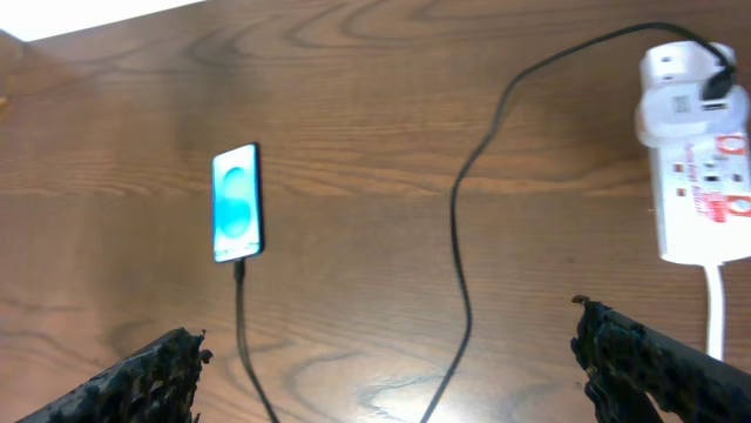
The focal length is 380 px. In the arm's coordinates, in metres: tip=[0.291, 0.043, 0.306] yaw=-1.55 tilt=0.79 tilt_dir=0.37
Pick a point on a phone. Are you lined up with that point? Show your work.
Phone: pixel (238, 222)
Spot straight below the gripper: (476, 335)
Offset right in the image ≈ -0.295 m
Offset up in the image ≈ 0.139 m
Image right, in the arm's axes = (cos(yaw), sin(yaw)) = (cos(-1.55), sin(-1.55)) = (0.021, -1.000)
Image up, in the arm's axes = (-sin(yaw), cos(yaw)) = (1.000, 0.021)
Move = offset right × image right + offset up × image up = -0.295 × (0.021, -1.000) + 0.139 × (1.000, 0.021) = (0.133, 0.298) m
Goal = tip + move = (0.291, 0.043) + (0.133, 0.298) = (0.424, 0.341) m
Distance to move = √(0.133² + 0.298²) = 0.326 m
Lined up (within 0.02 m)? 0.326 ≥ 0.02, so no
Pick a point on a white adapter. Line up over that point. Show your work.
White adapter: pixel (689, 128)
Spot straight below the gripper: (476, 335)
Offset right in the image ≈ 0.188 m
Offset up in the image ≈ 0.163 m
Image right, in the arm's axes = (cos(yaw), sin(yaw)) = (cos(-1.55), sin(-1.55)) = (0.021, -1.000)
Image up, in the arm's axes = (-sin(yaw), cos(yaw)) = (1.000, 0.021)
Move = offset right × image right + offset up × image up = 0.188 × (0.021, -1.000) + 0.163 × (1.000, 0.021) = (0.167, -0.185) m
Goal = tip + move = (0.291, 0.043) + (0.167, -0.185) = (0.458, -0.142) m
Distance to move = √(0.167² + (-0.185)²) = 0.249 m
Already lined up (within 0.02 m)? 0.249 ≥ 0.02, so no
